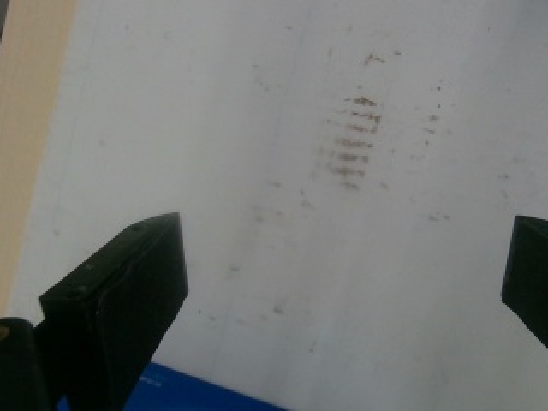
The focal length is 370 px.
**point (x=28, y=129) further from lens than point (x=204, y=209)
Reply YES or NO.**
YES.

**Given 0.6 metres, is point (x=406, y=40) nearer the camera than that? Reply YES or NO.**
YES.

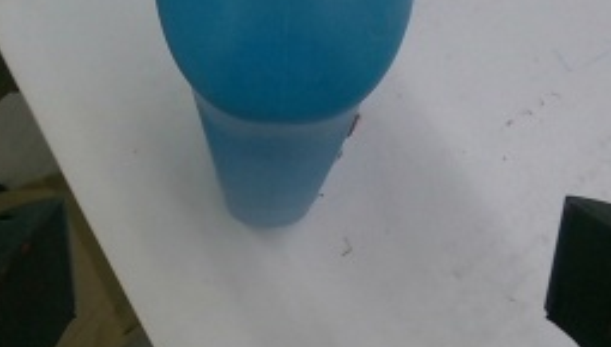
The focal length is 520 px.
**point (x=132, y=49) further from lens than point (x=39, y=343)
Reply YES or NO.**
YES.

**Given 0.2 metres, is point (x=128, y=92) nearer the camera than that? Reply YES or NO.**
NO.

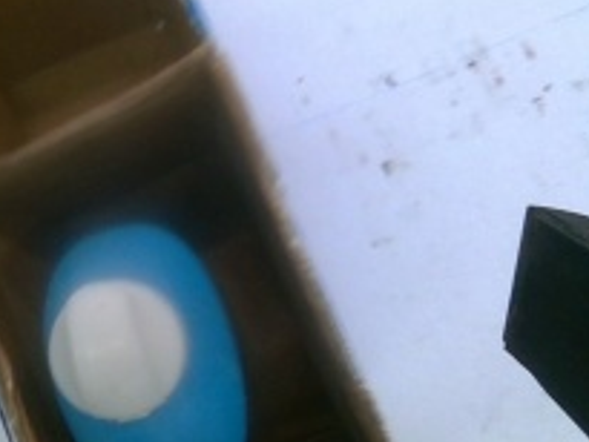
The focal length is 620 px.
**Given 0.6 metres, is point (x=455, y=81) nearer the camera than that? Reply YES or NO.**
YES.

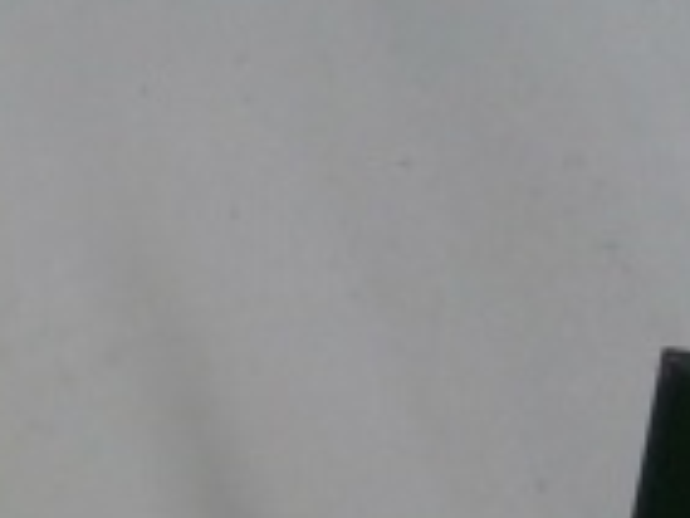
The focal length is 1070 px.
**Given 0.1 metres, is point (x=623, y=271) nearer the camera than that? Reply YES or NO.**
NO.

